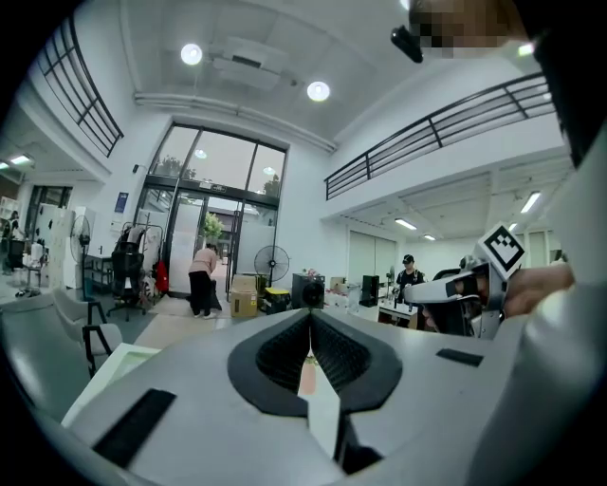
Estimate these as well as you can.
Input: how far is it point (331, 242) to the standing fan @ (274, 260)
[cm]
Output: 183 centimetres
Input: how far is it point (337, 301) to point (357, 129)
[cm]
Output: 462 centimetres
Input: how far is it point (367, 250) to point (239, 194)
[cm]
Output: 451 centimetres
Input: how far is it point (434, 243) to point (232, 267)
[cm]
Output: 764 centimetres
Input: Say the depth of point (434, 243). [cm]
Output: 511 centimetres
